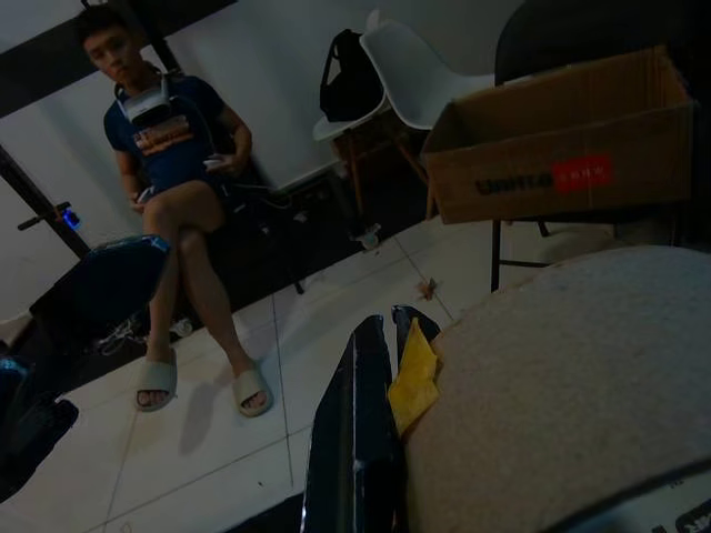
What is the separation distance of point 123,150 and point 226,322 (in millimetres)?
775

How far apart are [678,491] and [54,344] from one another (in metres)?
0.200

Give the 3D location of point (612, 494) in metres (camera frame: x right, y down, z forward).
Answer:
(0.026, 0.024, 0.046)

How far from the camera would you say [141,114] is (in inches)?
57.36

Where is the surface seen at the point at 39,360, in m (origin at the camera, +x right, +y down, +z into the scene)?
(-0.121, 0.039, 0.172)

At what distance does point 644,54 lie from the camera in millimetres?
865

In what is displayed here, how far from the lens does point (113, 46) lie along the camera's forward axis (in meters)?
1.386

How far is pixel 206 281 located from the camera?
1.287 metres

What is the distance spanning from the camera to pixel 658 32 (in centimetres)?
86.2

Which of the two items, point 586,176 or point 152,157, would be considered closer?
point 586,176

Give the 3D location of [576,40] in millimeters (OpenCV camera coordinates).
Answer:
(466, -463, 950)

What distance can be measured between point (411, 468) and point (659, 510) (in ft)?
0.113

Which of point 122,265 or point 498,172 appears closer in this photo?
point 122,265

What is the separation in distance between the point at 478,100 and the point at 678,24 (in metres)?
0.378

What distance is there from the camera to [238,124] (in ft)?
5.473

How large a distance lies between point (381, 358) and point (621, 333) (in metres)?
0.040

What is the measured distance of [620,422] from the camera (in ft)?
0.163

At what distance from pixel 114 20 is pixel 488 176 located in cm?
126.2

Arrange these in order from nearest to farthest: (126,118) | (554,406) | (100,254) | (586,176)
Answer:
(554,406) → (100,254) → (586,176) → (126,118)

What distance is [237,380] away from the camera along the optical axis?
1.324 metres

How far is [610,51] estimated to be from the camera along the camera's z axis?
0.918m

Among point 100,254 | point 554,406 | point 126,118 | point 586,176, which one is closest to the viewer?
point 554,406

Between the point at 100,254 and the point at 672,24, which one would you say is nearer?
the point at 100,254
